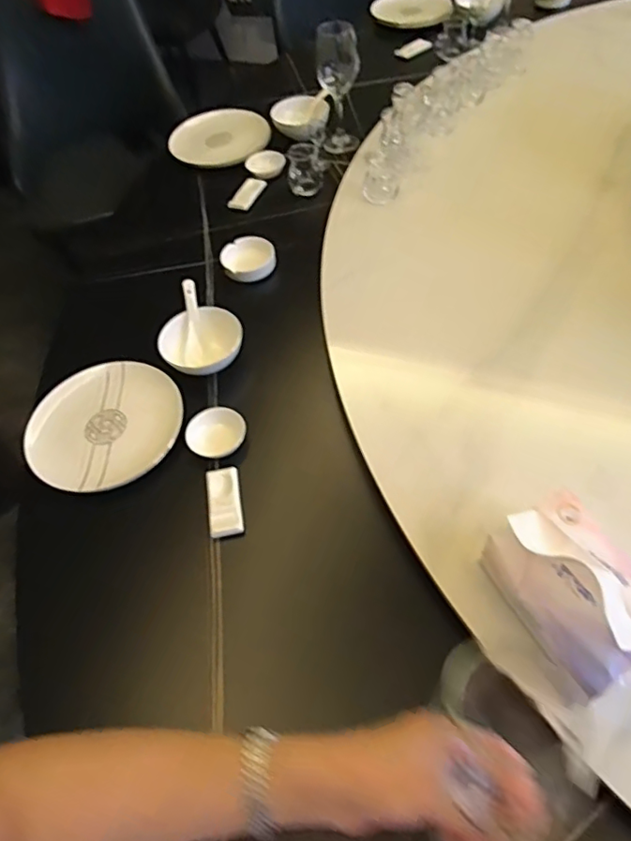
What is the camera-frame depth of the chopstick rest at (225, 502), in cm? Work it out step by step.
Opposite edges: (219, 468), (227, 538)
Actual span parallel to the image plane ≈ 8.4 cm
Apparent span = √((227 - 219)² + (538 - 468)²) = 70 px
Focal length ≈ 550 px
Depth = focal length × actual span / apparent span = 550 × 8.4 / 70 = 66.0 cm
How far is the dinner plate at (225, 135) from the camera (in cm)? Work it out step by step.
Opposite edges: (167, 146), (271, 132)
Actual span parallel to the image plane ≈ 21.2 cm
Apparent span = √((271 - 167)² + (146 - 132)²) = 105 px
Depth = focal length × actual span / apparent span = 550 × 21.2 / 105 = 111.0 cm
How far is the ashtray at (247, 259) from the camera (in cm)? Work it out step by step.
Opposite edges: (219, 259), (276, 259)
Actual span parallel to the image plane ≈ 9.4 cm
Apparent span = 276 - 219 = 57 px
Depth = focal length × actual span / apparent span = 550 × 9.4 / 57 = 90.7 cm
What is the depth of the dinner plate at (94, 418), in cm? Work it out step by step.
Opposite edges: (25, 428), (182, 426)
Actual span parallel to the image plane ≈ 20.7 cm
Apparent span = √((182 - 25)² + (428 - 426)²) = 157 px
Depth = focal length × actual span / apparent span = 550 × 20.7 / 157 = 72.5 cm
